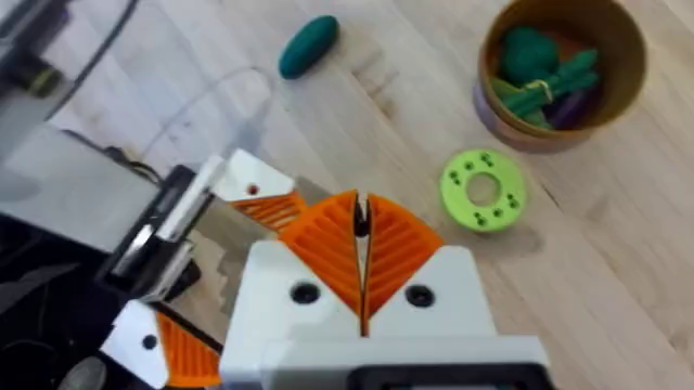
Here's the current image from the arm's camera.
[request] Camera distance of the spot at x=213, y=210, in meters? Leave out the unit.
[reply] 0.481
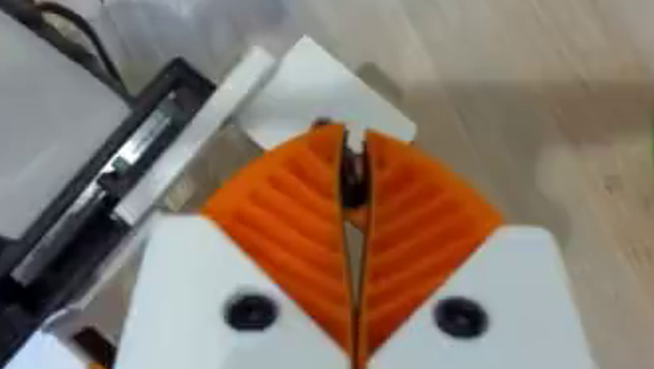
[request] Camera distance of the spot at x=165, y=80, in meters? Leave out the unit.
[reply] 0.234
